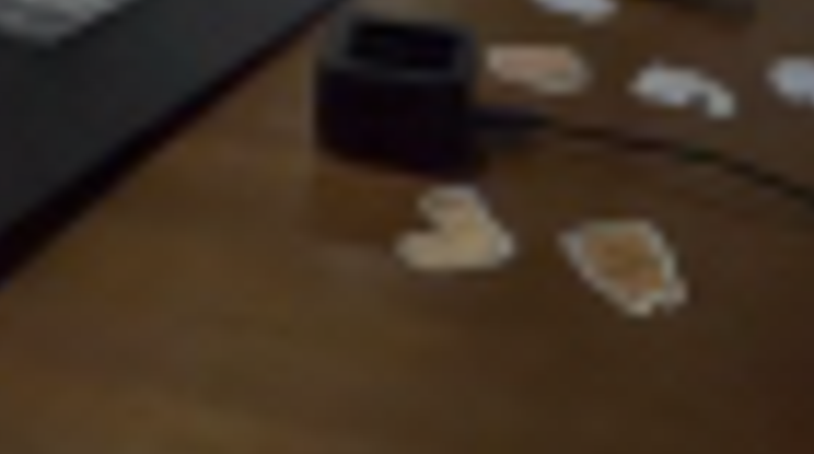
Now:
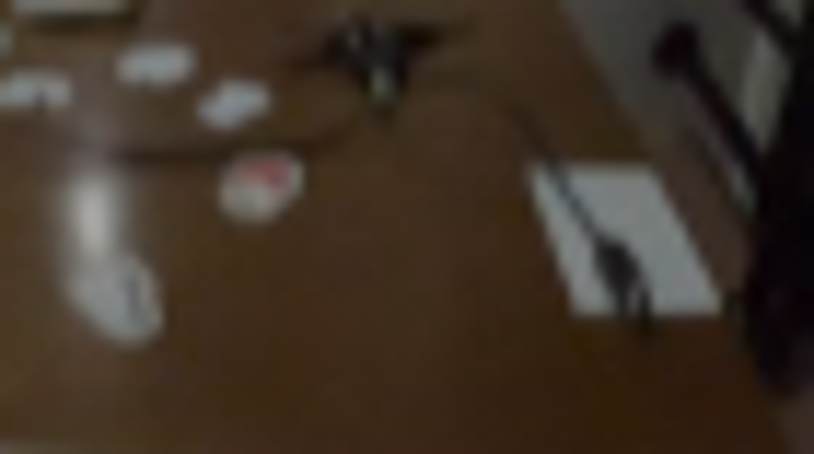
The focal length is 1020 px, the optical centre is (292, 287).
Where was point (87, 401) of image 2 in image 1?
out of view
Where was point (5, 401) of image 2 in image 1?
out of view
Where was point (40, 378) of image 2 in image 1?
out of view
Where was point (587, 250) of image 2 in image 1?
out of view
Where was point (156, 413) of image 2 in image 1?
out of view
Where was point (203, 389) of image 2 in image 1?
out of view
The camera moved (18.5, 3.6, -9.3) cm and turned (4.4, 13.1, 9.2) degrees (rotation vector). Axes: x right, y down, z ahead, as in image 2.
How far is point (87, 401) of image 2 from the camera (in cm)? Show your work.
In image 1: out of view, so can't triangulate
Depth ≈ 32.9 cm
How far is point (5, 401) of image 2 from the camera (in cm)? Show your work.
In image 1: out of view, so can't triangulate
Depth ≈ 32.6 cm
